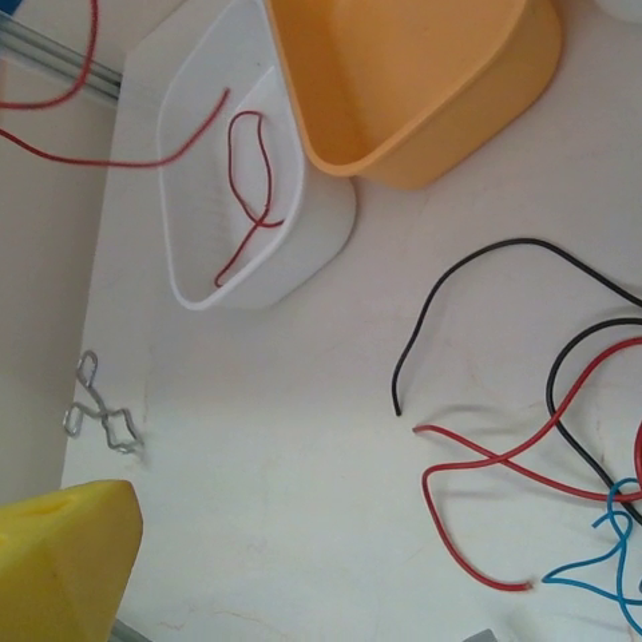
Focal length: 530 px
For alignment with the white bin at pixel x=206, y=224, the direction of travel is left.
The orange bin at pixel x=403, y=86 sits 33.9 cm from the gripper's fingertips.
